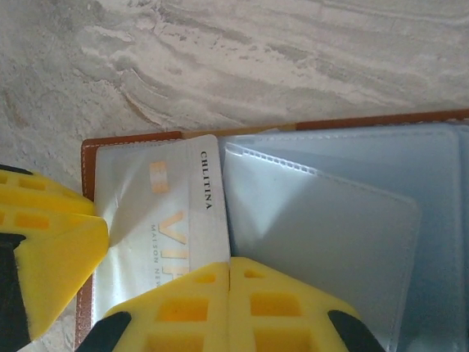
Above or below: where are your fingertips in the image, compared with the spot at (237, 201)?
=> In the image, the fingertips are below the spot at (237, 201).
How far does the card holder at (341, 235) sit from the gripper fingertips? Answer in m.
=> That's about 0.035 meters.
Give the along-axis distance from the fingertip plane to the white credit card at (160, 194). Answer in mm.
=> Something like 27 millimeters.
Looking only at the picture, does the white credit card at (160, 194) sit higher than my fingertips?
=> Yes.
